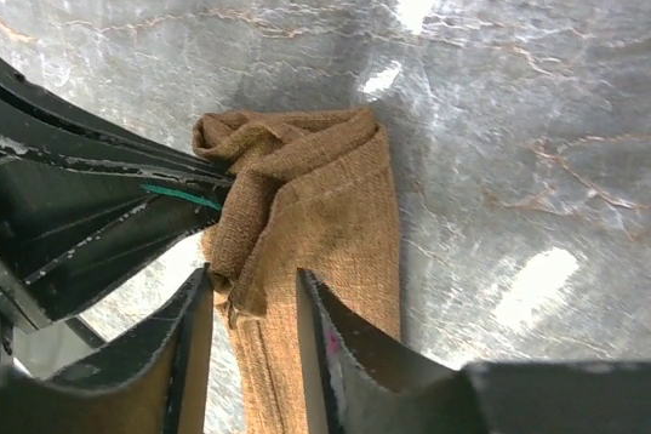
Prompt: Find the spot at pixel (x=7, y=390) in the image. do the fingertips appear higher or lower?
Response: higher

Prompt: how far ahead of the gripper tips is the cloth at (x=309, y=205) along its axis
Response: ~2.0 cm

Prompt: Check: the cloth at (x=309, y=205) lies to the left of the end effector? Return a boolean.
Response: false

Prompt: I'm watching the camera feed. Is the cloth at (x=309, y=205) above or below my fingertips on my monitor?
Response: above

